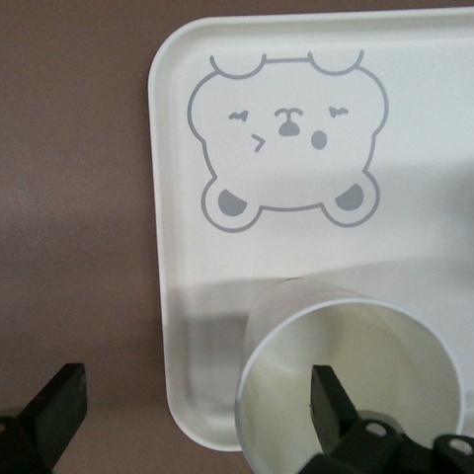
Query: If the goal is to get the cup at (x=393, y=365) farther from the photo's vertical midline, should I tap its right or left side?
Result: left
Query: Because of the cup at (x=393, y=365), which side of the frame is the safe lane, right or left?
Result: left
